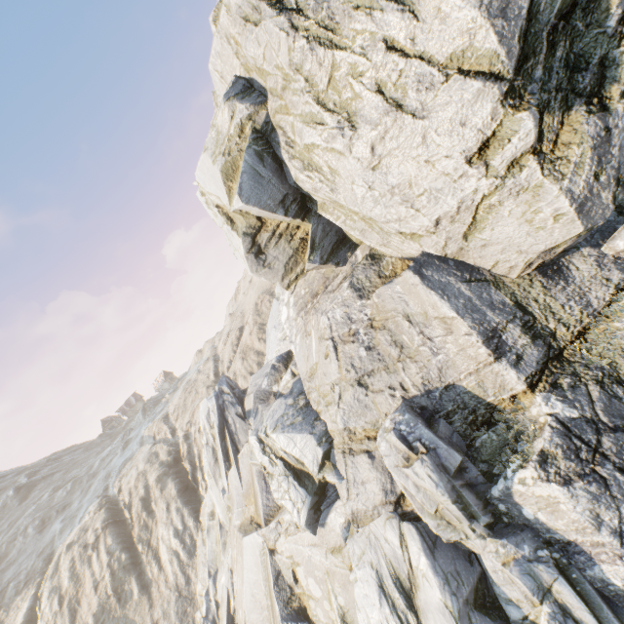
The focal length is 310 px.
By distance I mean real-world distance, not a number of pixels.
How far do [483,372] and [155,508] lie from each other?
106 ft

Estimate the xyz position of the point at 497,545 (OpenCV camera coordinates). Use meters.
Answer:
(5.13, 6.45, 8.62)

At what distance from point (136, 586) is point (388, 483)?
86.3 feet

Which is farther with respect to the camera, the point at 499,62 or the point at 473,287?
the point at 473,287

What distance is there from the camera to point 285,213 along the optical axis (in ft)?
45.1

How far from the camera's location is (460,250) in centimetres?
1052

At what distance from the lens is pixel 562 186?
758 cm

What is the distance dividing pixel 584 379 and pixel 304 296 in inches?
470

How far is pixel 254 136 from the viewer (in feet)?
42.3

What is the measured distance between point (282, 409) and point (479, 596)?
10.1m

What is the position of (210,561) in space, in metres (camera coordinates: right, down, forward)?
(-6.89, 16.84, 21.09)

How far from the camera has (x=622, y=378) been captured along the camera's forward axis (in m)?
8.26

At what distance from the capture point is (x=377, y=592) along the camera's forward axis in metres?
10.4

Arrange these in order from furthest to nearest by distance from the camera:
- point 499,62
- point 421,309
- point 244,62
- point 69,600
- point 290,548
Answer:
point 69,600 → point 290,548 → point 244,62 → point 421,309 → point 499,62

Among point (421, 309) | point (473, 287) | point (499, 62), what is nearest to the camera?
point (499, 62)

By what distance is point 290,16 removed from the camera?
9.54m

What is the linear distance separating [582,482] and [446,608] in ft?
16.8

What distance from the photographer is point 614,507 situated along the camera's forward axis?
24.7 ft

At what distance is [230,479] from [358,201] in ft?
59.5

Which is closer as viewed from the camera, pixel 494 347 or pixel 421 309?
pixel 494 347

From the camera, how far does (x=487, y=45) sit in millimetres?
6793

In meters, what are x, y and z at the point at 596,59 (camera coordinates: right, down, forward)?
(6.45, -5.72, 7.08)

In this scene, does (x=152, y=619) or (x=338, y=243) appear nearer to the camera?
(x=338, y=243)
